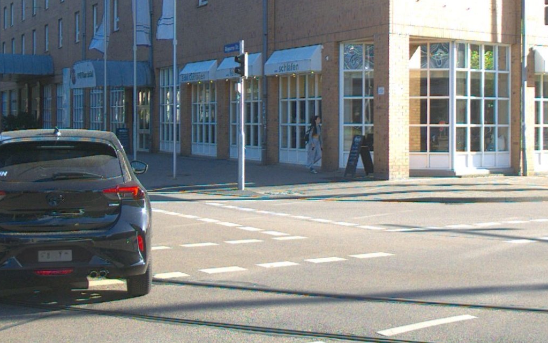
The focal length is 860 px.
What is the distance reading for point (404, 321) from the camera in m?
6.95

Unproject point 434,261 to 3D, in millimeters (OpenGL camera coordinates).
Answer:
(1868, -986, -10144)

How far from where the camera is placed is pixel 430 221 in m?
14.8

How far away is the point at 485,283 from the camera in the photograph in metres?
8.57

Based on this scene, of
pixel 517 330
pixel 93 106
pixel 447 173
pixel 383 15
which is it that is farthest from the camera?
pixel 93 106

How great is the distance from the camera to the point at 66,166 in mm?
7213

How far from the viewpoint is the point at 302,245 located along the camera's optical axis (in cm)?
1157

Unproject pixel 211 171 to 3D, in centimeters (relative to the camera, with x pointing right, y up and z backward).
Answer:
(-203, 0, -2807)

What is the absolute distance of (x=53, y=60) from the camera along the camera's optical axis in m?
57.4

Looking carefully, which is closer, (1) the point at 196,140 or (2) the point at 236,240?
(2) the point at 236,240

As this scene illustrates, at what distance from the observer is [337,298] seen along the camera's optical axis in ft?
25.9

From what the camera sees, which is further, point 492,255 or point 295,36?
point 295,36

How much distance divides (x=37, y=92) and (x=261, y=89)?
36.4m

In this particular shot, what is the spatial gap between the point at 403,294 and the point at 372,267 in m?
1.55

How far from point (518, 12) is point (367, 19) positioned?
17.5 feet

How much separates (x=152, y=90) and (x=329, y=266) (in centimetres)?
3136

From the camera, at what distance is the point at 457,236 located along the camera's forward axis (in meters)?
12.5

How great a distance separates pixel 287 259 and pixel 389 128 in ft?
46.3

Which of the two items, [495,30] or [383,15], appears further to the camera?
[495,30]

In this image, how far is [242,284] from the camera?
8.66 meters

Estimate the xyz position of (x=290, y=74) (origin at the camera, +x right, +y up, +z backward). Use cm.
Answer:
(54, 310, -2899)

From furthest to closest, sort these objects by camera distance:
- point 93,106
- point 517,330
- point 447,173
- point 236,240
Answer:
1. point 93,106
2. point 447,173
3. point 236,240
4. point 517,330

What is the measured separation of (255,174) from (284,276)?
17.3 meters
